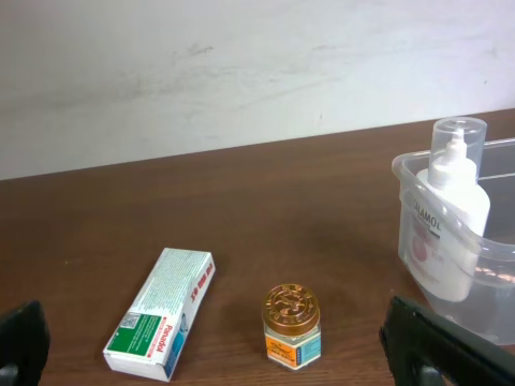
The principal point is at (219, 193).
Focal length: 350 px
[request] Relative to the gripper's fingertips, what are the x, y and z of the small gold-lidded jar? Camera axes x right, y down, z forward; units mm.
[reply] [50, 43, 147]
